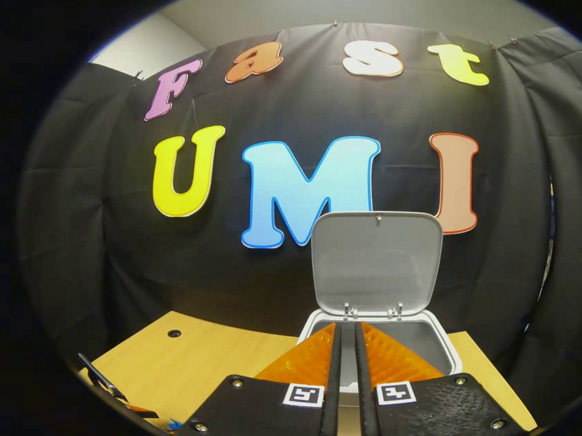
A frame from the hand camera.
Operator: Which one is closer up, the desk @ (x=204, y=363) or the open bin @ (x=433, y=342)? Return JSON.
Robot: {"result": "open bin"}
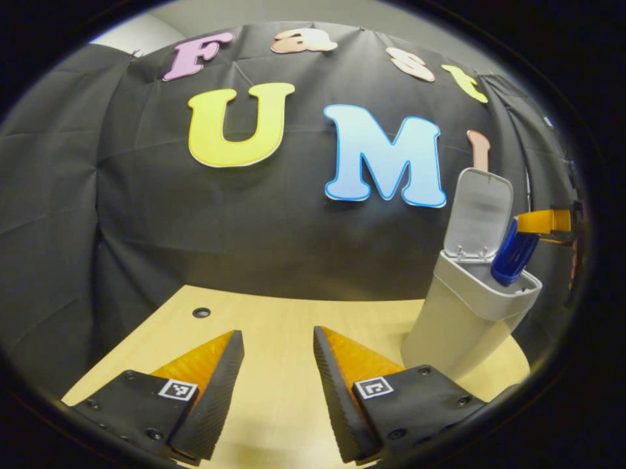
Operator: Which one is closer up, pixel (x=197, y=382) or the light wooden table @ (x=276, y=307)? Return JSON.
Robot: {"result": "pixel (x=197, y=382)"}
